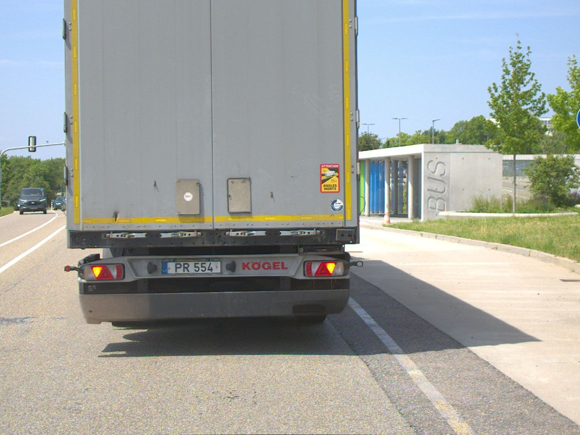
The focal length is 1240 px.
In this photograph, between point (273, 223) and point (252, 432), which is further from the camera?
point (273, 223)

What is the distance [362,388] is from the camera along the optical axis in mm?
9507

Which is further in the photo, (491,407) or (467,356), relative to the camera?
(467,356)

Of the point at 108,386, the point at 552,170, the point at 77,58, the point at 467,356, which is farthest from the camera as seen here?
the point at 552,170

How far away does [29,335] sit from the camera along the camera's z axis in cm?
1265

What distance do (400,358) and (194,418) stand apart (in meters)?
3.17

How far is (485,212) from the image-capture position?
1699 inches

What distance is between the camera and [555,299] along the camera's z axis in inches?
663

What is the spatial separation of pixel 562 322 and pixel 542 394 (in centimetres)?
487

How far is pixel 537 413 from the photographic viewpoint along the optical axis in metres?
8.37

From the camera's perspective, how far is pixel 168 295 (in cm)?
1148

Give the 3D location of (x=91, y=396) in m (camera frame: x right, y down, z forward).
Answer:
(-1.44, 1.30, 9.04)

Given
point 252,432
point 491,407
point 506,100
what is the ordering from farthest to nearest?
point 506,100 > point 491,407 > point 252,432

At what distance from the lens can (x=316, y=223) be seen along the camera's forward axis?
1052cm

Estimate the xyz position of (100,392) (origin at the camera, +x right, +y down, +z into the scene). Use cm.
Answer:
(-142, 130, 931)

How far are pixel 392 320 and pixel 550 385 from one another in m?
4.51

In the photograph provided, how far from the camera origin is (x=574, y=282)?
19.9 meters

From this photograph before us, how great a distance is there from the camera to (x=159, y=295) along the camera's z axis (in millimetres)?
11474

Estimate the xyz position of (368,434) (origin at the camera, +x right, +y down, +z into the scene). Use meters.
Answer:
(0.49, 1.34, 7.74)

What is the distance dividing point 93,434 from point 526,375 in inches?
151

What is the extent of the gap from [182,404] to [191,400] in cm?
7

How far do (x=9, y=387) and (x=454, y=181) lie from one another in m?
40.8

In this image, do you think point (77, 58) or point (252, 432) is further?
point (77, 58)
